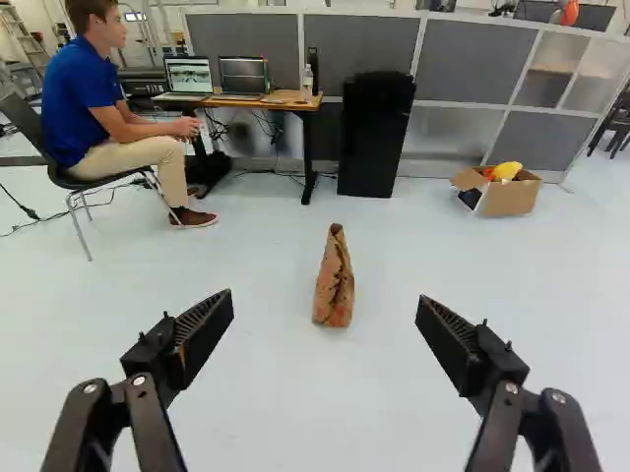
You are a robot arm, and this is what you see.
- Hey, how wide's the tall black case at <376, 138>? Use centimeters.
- 43.4 cm.
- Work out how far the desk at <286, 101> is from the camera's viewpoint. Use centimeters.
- 140.5 cm.
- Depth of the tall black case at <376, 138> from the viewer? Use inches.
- 65.2 in.
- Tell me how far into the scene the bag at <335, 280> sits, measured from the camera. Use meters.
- 0.919 m.
